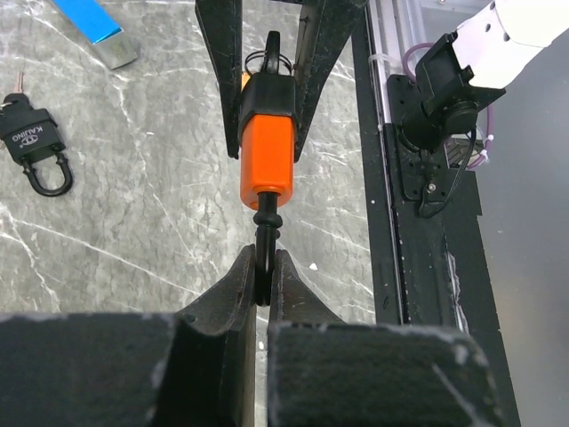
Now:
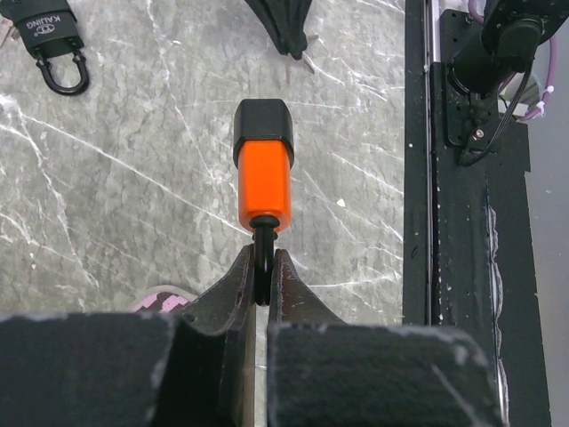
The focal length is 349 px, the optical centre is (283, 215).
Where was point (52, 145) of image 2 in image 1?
[43, 245]
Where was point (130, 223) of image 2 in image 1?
[121, 310]
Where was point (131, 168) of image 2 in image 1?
[117, 258]
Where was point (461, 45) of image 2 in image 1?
[407, 108]
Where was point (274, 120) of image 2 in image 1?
moved
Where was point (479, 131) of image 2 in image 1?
[432, 185]
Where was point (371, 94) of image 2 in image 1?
[331, 160]
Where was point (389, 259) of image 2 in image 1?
[362, 314]
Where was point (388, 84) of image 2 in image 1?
[346, 148]
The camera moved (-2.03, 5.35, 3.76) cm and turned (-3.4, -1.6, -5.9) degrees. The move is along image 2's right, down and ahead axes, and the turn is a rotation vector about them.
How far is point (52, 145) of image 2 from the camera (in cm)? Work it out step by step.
Same point in image 1: (43, 245)
Lens distortion: small
With the camera's turn undone = (43, 245) rotated by (3.4, 1.6, 5.9) degrees = (57, 200)
Shift in y = 200 − 145 = 55 px
Pixels from centre = 200 − 215 = -15 px
Depth = (focal length × move down − pixels from centre × move ahead) ÷ shift = (349 × 5.35 − (-15) × 3.76) ÷ 55 = (1867.15 − (-56.4)) ÷ 55 = 1923.55 ÷ 55 = 35.0 cm
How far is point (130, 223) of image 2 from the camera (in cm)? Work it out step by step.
Same point in image 1: (121, 310)
Lens distortion: small
With the camera's turn undone = (121, 310) rotated by (3.4, 1.6, 5.9) degrees = (127, 271)
Shift in y = 271 − 223 = 48 px
Pixels from centre = 271 − 215 = 56 px
Depth = (focal length × move down − pixels from centre × move ahead) ÷ shift = (349 × 5.35 − 56 × 3.76) ÷ 48 = (1867.15 − 210.56) ÷ 48 = 1656.59 ÷ 48 = 34.5 cm
